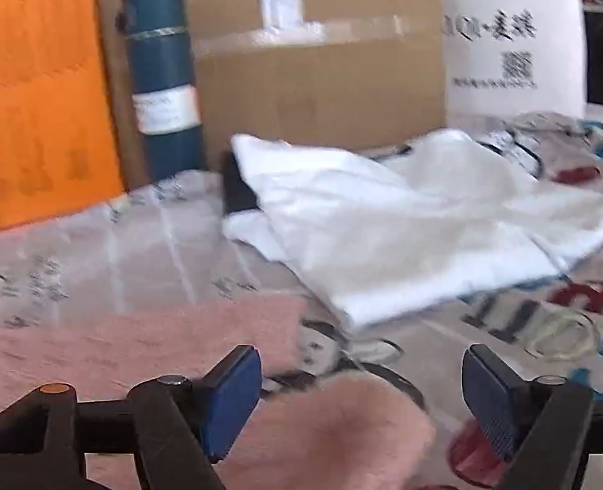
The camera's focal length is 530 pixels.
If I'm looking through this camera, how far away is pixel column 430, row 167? Pixel column 430, row 167 is at a depth of 39.9 cm.
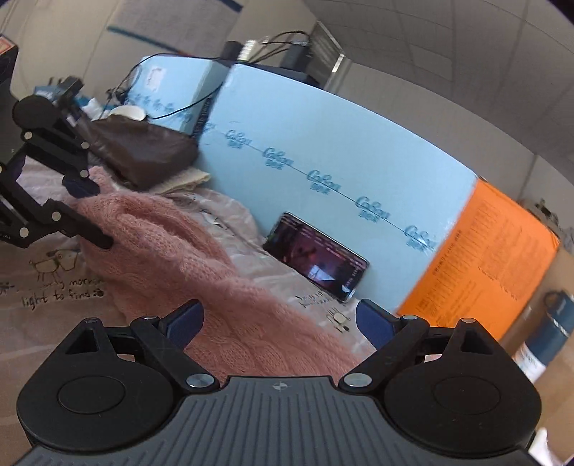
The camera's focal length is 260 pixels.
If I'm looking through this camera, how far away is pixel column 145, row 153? Pixel column 145, row 153 is at a depth of 39.2 cm.
